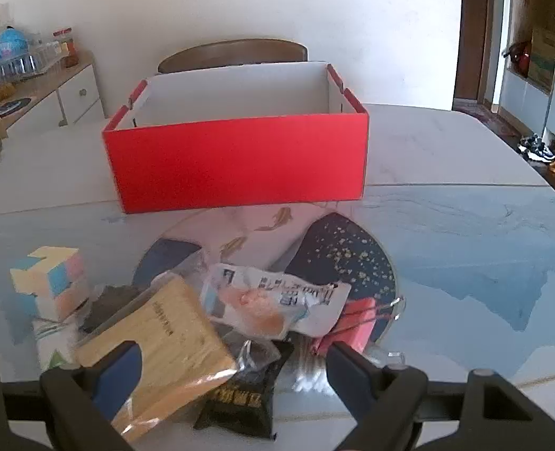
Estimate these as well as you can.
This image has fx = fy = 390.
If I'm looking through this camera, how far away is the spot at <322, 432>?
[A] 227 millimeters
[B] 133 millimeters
[A] 227 millimeters

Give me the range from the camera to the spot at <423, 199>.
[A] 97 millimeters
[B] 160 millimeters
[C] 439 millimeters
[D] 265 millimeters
[C] 439 millimeters

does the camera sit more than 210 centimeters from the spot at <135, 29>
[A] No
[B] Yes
[A] No

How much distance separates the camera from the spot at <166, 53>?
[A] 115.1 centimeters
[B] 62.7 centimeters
[A] 115.1 centimeters

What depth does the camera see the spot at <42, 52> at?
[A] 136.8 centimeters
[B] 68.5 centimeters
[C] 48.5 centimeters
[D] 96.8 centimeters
[D] 96.8 centimeters

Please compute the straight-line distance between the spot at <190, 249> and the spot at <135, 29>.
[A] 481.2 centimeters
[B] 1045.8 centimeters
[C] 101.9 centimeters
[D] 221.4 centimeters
[C] 101.9 centimeters

